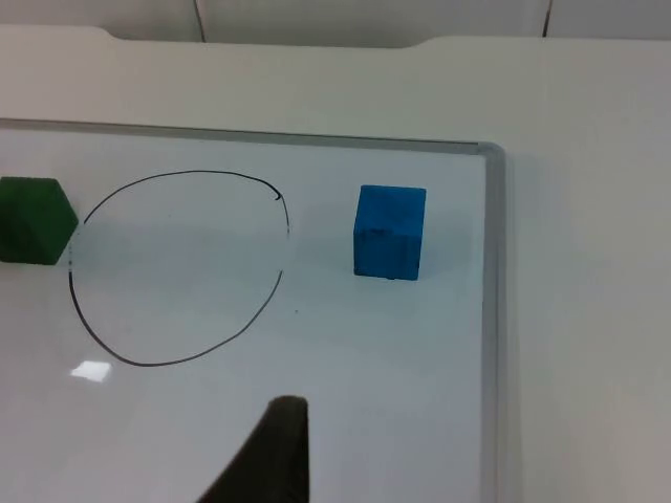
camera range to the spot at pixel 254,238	20.4 inches
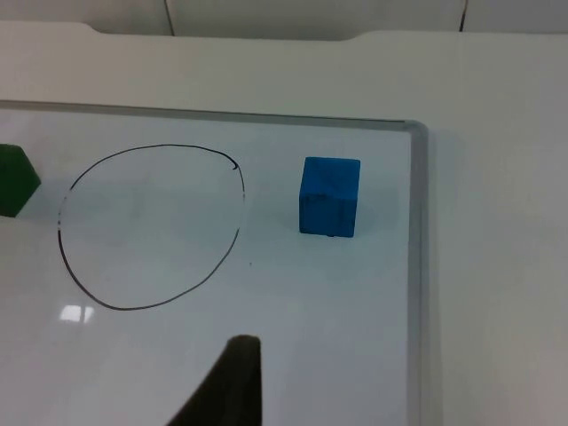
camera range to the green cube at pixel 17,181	20.5 inches
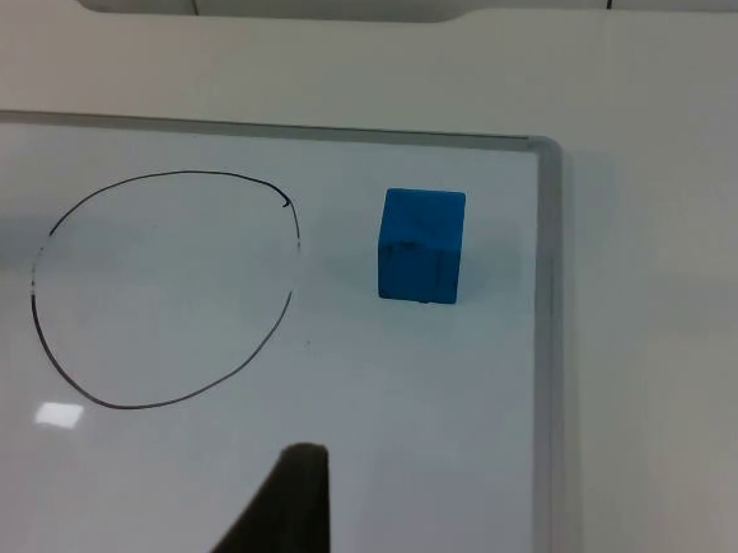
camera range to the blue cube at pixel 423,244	17.4 inches
